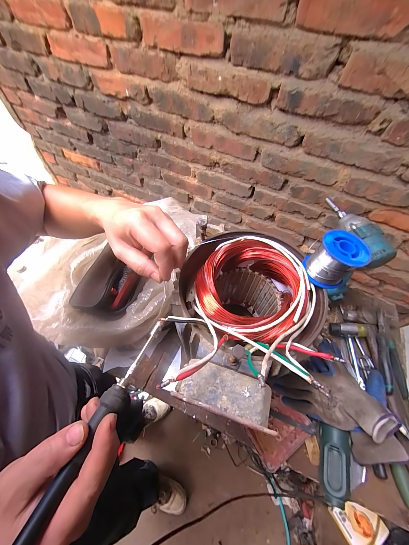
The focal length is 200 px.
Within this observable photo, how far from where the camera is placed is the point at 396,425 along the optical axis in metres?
0.367

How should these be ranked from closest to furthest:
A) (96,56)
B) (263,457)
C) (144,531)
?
(263,457) < (96,56) < (144,531)

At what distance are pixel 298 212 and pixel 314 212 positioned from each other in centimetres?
5.1

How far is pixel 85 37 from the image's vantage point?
24.65 inches

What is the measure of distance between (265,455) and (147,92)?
39.58 inches

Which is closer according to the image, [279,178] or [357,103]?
[357,103]

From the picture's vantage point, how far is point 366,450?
14.72 inches

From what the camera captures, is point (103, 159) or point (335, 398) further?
point (103, 159)

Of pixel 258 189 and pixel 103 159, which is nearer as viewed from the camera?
pixel 258 189

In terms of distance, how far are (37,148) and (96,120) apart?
0.602 m

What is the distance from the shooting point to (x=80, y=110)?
2.701 feet

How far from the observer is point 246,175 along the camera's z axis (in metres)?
0.692

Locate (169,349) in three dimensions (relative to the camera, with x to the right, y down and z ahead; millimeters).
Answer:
(-88, 194, 513)

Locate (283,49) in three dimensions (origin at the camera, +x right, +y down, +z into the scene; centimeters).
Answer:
(16.6, -47.2, 43.2)

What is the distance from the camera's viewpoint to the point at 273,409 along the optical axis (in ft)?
1.453

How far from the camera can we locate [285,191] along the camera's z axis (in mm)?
674

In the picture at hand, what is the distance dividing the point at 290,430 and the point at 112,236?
49.9 centimetres

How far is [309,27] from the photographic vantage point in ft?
1.296

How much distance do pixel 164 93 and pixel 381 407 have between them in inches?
37.68

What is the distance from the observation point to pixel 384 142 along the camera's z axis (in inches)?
18.46

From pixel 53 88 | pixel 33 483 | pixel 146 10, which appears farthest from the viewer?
pixel 53 88

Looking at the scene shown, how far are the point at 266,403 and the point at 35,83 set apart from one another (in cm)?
133.4

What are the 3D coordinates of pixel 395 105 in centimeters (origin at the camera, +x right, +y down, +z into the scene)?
(39.2, -34.2, 41.9)
